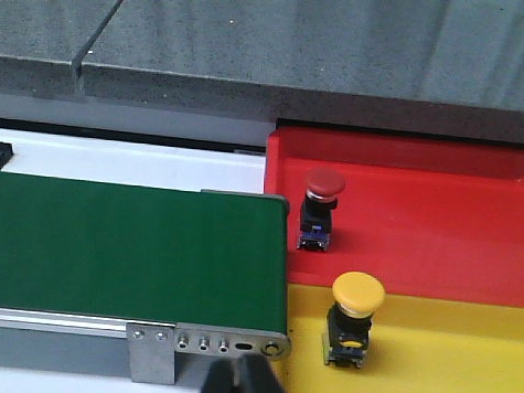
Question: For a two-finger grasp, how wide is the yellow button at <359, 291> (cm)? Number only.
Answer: 3.5

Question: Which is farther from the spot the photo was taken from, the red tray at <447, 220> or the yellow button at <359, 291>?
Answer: red tray

